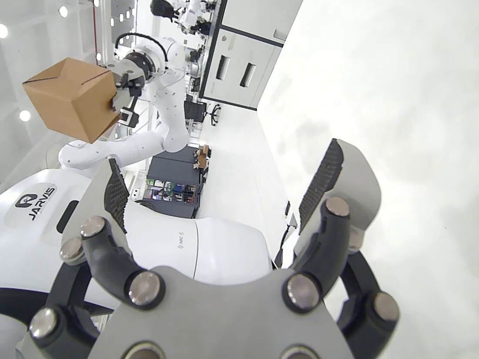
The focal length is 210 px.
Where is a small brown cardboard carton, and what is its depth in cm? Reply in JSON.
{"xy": [71, 95], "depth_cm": 25.8}
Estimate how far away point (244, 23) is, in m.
0.860
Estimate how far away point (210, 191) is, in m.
4.398
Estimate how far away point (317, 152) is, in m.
0.439
